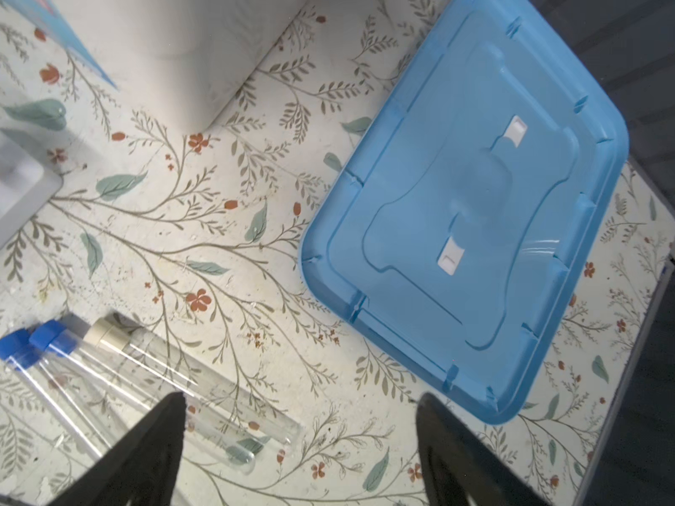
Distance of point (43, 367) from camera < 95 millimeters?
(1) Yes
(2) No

2

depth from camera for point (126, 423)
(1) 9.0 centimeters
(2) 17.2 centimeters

2

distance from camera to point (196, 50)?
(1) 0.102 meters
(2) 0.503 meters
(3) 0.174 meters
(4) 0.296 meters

1

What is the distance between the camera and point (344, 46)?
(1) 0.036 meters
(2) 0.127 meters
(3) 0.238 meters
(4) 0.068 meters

3

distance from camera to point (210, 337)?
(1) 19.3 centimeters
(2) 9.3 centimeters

1

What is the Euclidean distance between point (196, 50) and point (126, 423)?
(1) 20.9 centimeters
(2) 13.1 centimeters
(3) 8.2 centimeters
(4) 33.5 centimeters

1

